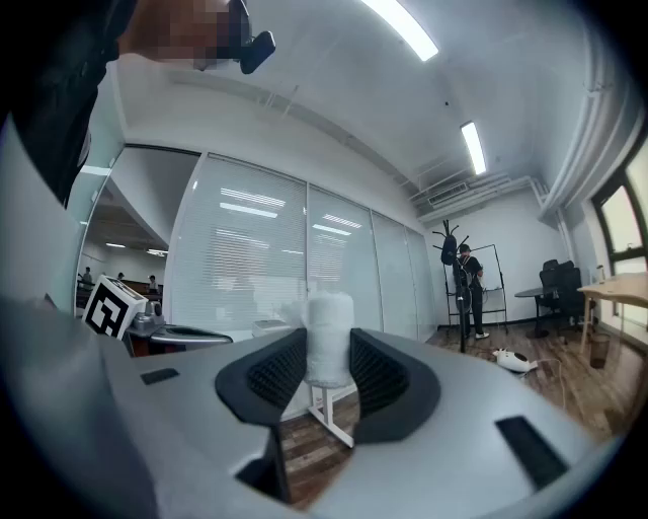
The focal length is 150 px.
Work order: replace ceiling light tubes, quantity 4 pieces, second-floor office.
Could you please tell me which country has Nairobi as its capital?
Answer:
Kenya
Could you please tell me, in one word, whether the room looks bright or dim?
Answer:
Bright
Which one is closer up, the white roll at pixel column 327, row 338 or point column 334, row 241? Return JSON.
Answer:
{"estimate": "white roll at pixel column 327, row 338"}
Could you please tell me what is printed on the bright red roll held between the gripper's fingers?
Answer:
The roll is white, not red.
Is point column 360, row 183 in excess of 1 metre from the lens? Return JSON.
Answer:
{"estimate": true}
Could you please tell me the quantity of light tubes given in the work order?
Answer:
The work order gives a quantity of 4 pieces.
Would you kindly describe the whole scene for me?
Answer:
A wide-angle view shows a gripper with two black fingers around a white, roll-shaped object in an office-like room. Behind it are glass partitions with blinds, and a person in dark clothes stands near a coat rack on the wooden-look floor. There are also tables, a dark chair and a white box with a black-and-white marker pattern.
